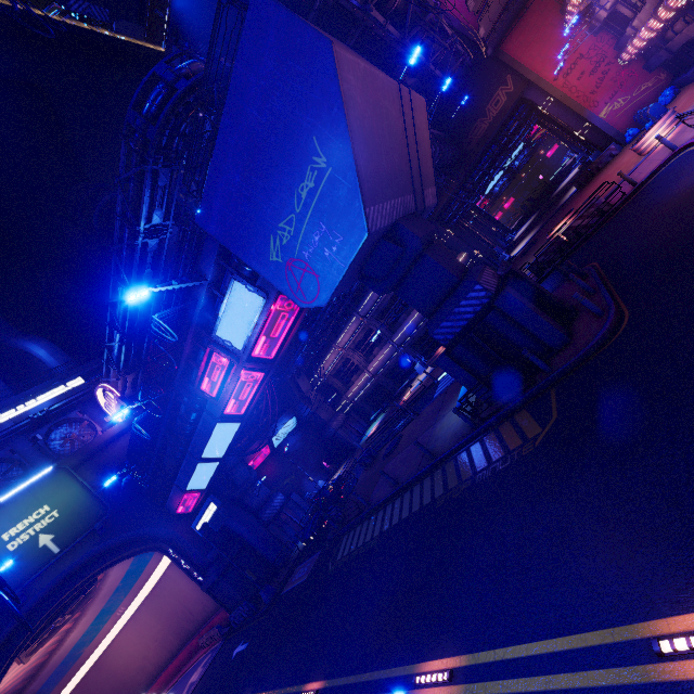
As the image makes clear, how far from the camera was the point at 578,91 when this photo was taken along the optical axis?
2673cm

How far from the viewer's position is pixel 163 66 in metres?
18.4

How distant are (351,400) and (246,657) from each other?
2514cm

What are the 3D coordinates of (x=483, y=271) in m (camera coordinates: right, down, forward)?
(5.51, -3.05, 14.05)

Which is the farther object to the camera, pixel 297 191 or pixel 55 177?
pixel 55 177

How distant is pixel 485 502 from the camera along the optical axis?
978 centimetres

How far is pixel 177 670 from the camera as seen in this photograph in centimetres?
3612

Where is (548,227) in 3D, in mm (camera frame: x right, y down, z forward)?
(18197, -10840, 31391)

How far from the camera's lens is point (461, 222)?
44125 millimetres

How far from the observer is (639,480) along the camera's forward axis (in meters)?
6.13

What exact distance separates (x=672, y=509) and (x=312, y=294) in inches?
416

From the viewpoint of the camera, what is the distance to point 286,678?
13.0 m

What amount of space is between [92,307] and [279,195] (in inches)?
1853

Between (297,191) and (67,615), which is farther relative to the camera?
(67,615)

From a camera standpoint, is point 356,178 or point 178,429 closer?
point 356,178

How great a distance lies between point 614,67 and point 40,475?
51.3 meters

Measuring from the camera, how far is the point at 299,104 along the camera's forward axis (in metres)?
10.0

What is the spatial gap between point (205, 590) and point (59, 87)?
7204cm

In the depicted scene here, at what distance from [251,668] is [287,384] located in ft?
82.9

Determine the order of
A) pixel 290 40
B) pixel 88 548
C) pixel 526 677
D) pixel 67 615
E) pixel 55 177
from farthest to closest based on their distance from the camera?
1. pixel 55 177
2. pixel 67 615
3. pixel 88 548
4. pixel 290 40
5. pixel 526 677

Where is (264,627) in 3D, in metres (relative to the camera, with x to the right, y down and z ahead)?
(-4.92, 16.62, 20.58)

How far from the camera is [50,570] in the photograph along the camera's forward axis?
2302 cm

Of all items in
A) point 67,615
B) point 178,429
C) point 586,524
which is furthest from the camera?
point 67,615
